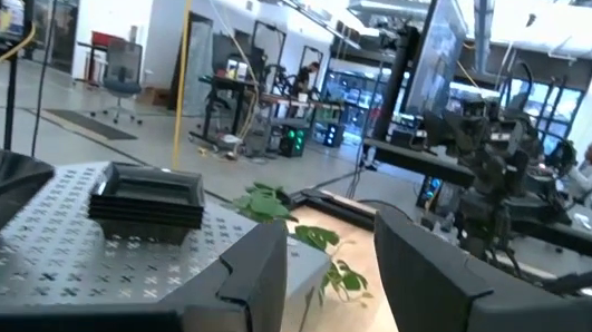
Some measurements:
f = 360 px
Seen from the camera, the point at 521,54 lies at a depth of 443 centimeters.
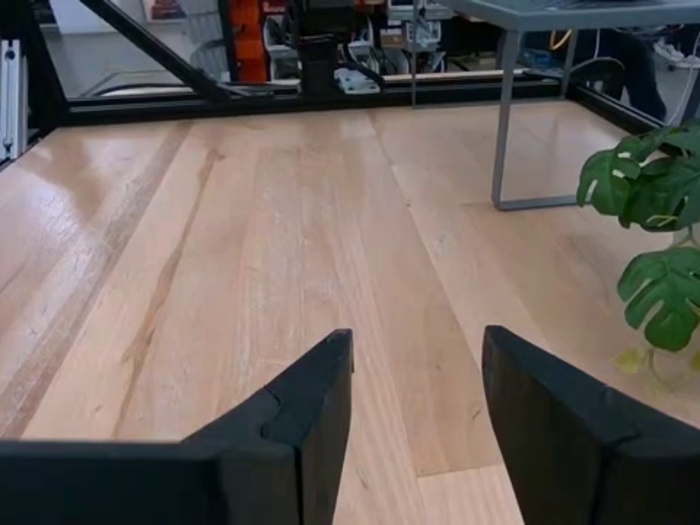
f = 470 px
Seen from the camera, the point at 37,190 lies at a depth of 48 centimeters.
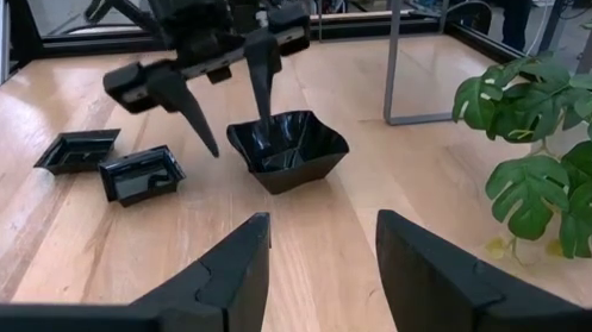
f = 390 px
Seen from the camera, the point at 556,265 lies at a depth of 26 centimeters.
